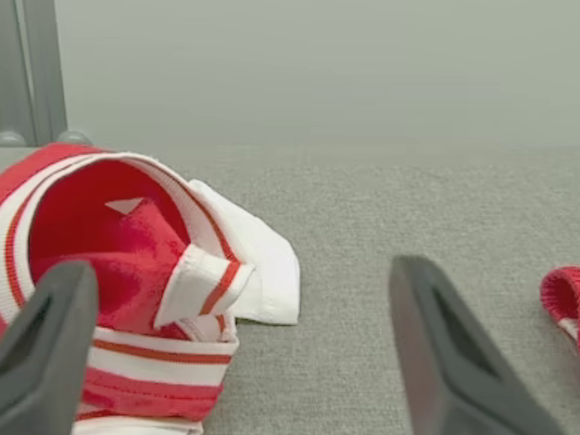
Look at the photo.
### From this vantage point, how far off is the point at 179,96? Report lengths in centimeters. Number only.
76.7

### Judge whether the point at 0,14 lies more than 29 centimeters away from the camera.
Yes.

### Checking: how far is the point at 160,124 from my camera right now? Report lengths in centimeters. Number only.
78.1

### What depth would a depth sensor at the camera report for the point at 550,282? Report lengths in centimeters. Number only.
34.9

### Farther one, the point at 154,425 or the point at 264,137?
point at 264,137

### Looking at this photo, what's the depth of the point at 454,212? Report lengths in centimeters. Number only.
43.3

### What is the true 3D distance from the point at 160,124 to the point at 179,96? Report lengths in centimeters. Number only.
3.9

